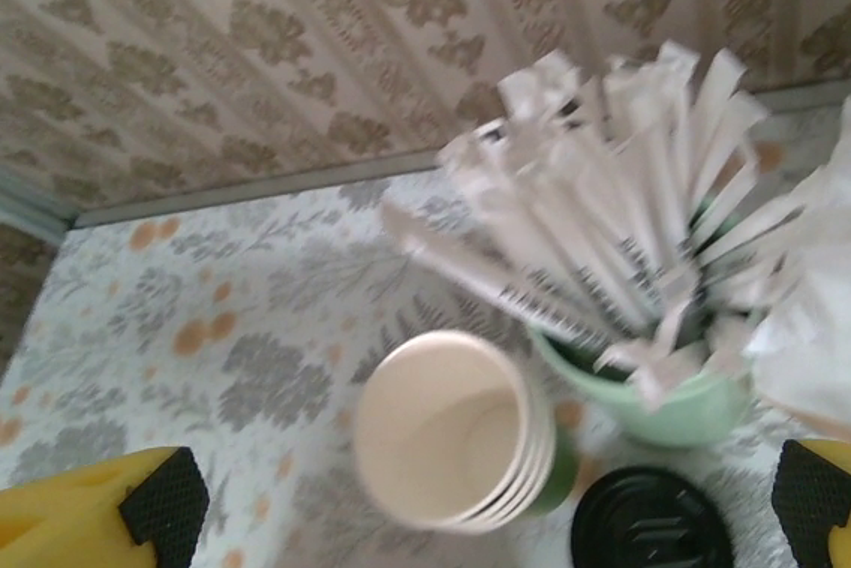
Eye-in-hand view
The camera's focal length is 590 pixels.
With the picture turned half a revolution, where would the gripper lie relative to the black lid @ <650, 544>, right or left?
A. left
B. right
B. right
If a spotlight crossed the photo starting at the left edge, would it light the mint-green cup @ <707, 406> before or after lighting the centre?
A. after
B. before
A. after
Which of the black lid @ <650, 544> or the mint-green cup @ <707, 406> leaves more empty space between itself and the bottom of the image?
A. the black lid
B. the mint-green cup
B. the mint-green cup
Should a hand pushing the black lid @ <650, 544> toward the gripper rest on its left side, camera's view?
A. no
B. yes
A. no
